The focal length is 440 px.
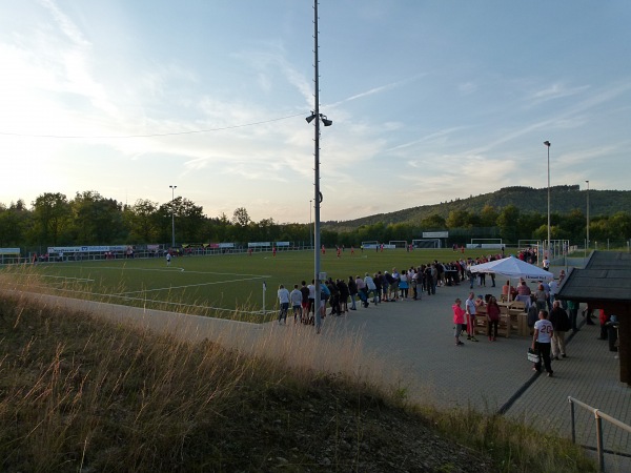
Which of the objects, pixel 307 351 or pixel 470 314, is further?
pixel 470 314

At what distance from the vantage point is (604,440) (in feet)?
22.3

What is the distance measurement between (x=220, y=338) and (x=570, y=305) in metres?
13.6

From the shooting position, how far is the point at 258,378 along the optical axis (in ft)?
16.6

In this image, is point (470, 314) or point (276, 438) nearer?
point (276, 438)

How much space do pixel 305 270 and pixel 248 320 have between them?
892 inches

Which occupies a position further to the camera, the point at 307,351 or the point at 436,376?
the point at 436,376

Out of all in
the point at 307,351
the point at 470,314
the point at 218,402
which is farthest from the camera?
the point at 470,314

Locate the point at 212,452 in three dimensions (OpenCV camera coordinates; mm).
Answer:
(-840, 1771, 3619)

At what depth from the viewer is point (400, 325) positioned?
16.0 m

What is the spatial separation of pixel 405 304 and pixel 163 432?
60.6 ft

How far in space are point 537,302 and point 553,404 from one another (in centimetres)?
821

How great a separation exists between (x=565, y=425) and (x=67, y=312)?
27.3 ft

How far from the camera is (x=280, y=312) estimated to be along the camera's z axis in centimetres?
1588

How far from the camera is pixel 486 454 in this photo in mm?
5312

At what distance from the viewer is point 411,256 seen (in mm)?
58812

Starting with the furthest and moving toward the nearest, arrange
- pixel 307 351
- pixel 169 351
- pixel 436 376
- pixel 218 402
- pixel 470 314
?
1. pixel 470 314
2. pixel 436 376
3. pixel 307 351
4. pixel 169 351
5. pixel 218 402

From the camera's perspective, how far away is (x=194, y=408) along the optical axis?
4066 mm

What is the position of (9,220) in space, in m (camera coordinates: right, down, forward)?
(-48.02, -2.56, 69.44)

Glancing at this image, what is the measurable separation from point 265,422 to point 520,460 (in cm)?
323

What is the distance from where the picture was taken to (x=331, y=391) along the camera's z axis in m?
5.52

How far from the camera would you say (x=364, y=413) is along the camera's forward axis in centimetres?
520

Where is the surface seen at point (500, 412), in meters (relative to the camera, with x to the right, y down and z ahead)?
(3.30, 3.15, 7.89)
